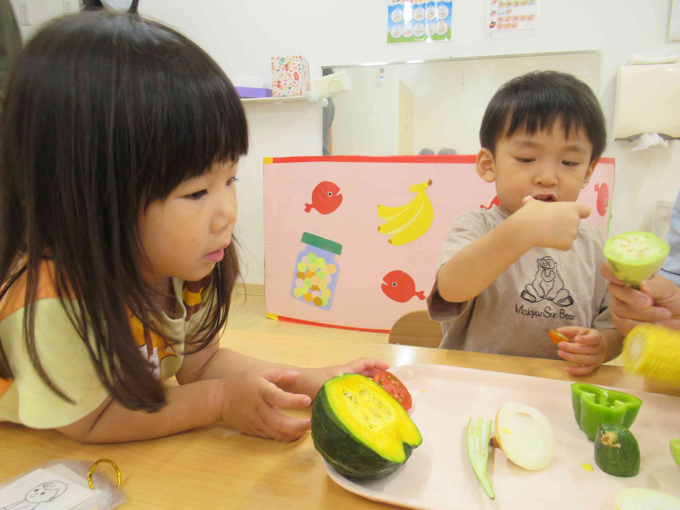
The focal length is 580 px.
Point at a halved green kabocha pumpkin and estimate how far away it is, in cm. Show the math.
Pixel: (362, 428)
Edge pixels: (319, 390), (402, 463)
Apparent size = sqrt((402 - 319)^2 + (463 - 390)^2) = 111 px
True size: about 10.4 cm
Distance from the camera = focal length * true size / apparent size = 580 * 10.4 / 111 = 54.3 cm
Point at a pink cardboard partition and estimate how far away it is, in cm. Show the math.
Pixel: (372, 232)
Edge pixels: (266, 259), (612, 166)
Apparent size = sqrt((612 - 266)^2 + (259 - 166)^2) = 358 px
True size: about 105.6 cm
Distance from the camera = focal length * true size / apparent size = 580 * 105.6 / 358 = 171.1 cm
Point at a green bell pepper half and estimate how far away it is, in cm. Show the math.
Pixel: (602, 407)
Edge pixels: (571, 404), (638, 411)
Apparent size = sqrt((638 - 571)^2 + (411 - 404)^2) = 67 px
True size: about 7.0 cm
Distance from the camera = focal length * true size / apparent size = 580 * 7.0 / 67 = 60.6 cm
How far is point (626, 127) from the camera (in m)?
1.788
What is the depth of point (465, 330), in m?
0.912
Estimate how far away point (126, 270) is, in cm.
58.1
